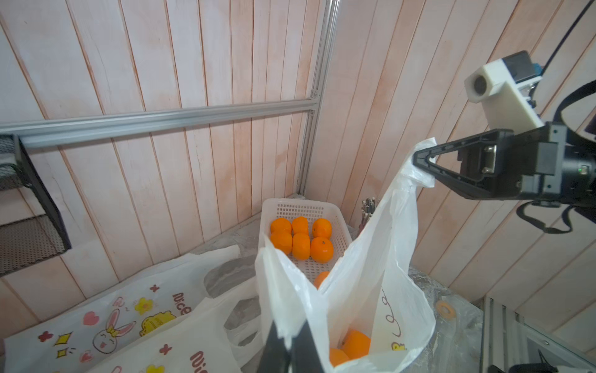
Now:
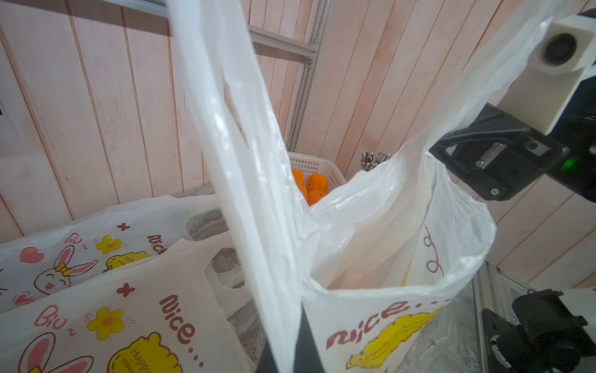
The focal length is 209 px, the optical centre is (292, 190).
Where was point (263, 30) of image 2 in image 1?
[265, 104]
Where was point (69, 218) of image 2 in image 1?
[116, 281]
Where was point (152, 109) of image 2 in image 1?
[175, 186]
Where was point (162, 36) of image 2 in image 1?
[179, 133]
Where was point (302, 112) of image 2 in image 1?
[309, 154]
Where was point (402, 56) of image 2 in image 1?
[398, 105]
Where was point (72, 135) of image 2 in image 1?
[116, 222]
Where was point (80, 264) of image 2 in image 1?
[123, 325]
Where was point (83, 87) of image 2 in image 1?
[123, 187]
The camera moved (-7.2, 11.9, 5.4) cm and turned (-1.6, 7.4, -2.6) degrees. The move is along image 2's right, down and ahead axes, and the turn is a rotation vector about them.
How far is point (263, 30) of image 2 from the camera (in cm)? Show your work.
In image 1: (265, 104)
Lens distortion: small, but non-square pixels can throw off triangulation
Estimated depth ≈ 52.3 cm
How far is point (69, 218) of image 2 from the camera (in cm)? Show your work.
In image 1: (116, 281)
Lens distortion: small, but non-square pixels can throw off triangulation
Estimated depth ≈ 38.6 cm
